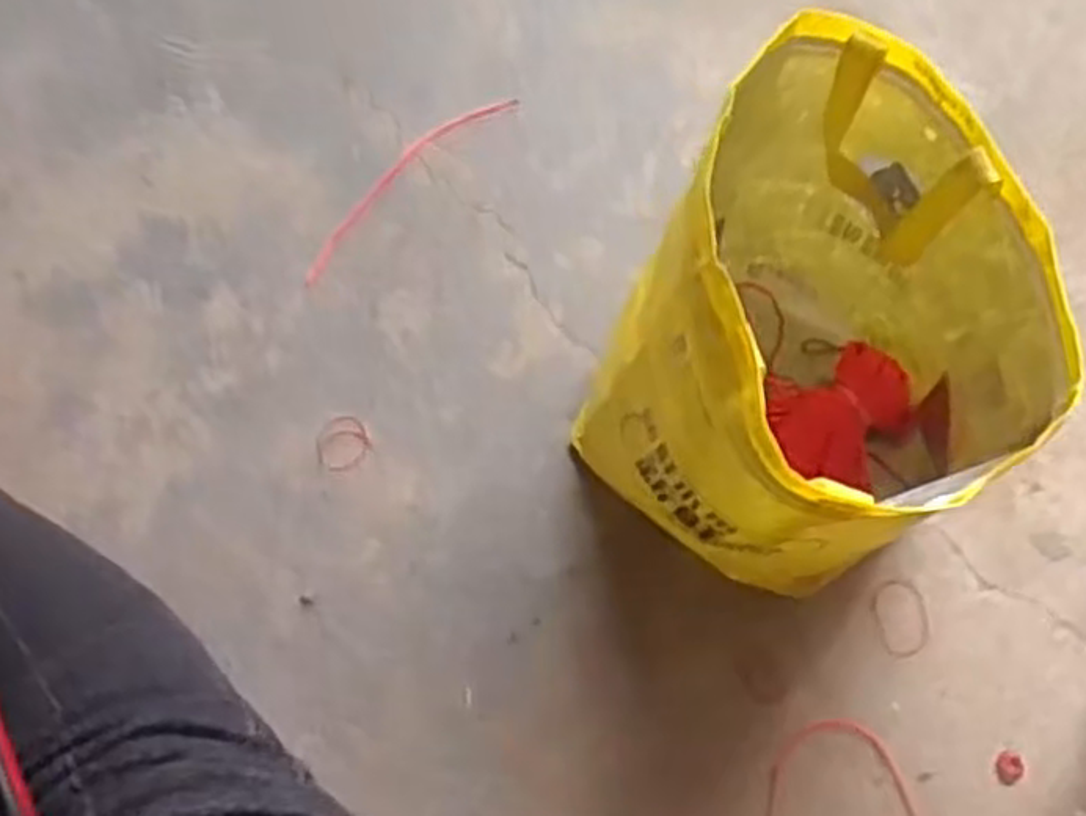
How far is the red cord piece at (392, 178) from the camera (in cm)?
85.5
